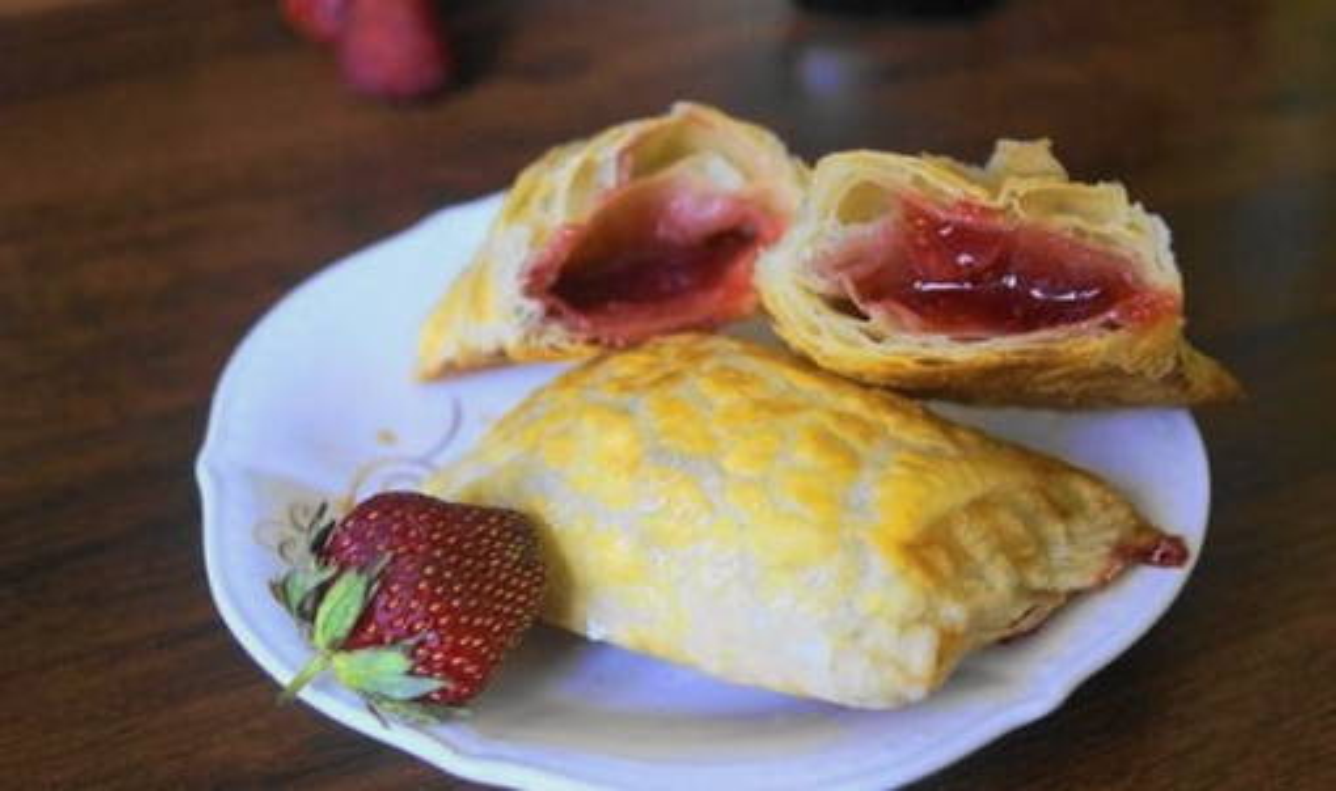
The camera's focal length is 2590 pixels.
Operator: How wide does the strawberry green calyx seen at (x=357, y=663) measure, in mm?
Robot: Around 24 millimeters, I'd say.
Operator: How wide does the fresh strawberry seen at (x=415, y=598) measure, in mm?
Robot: Around 34 millimeters, I'd say.
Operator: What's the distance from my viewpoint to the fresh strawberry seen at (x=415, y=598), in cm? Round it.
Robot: 39 centimeters, roughly.
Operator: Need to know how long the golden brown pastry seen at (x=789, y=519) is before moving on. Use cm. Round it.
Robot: I make the golden brown pastry seen at (x=789, y=519) about 11 centimeters.
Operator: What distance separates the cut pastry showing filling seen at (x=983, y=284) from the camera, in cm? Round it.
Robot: The depth is 43 centimeters.
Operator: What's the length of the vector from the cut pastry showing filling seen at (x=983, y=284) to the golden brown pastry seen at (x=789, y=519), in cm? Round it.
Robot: Best guess: 6 centimeters.
